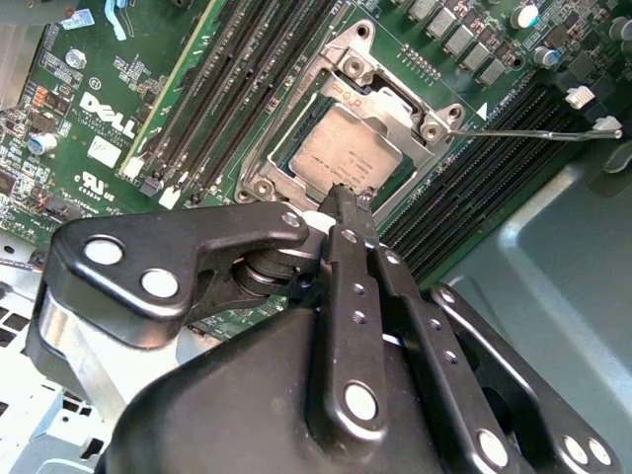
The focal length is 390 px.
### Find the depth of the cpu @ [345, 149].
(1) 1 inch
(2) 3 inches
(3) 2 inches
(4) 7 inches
(4) 7 inches

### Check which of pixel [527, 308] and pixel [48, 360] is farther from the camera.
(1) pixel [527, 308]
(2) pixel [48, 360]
(1) pixel [527, 308]

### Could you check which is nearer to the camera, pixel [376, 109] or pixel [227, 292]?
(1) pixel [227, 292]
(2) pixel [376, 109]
(1) pixel [227, 292]

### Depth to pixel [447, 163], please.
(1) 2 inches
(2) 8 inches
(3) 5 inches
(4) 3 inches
(2) 8 inches

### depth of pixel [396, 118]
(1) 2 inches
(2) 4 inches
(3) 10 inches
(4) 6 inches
(4) 6 inches

